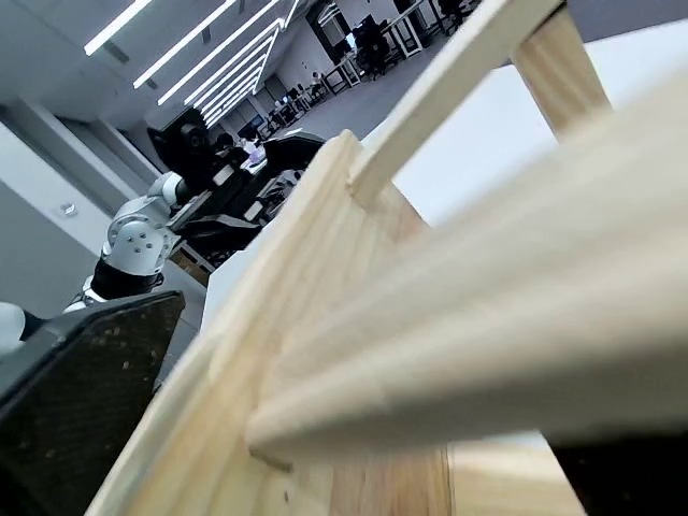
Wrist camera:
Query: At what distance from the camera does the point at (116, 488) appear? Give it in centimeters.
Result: 6.7
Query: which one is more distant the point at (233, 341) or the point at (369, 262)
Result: point at (369, 262)
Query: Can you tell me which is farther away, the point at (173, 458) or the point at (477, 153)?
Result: point at (477, 153)
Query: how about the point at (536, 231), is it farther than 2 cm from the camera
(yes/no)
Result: Yes.
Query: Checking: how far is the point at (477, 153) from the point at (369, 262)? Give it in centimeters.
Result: 40.9
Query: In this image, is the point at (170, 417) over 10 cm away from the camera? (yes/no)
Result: No.
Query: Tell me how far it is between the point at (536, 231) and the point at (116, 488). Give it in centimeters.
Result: 9.3
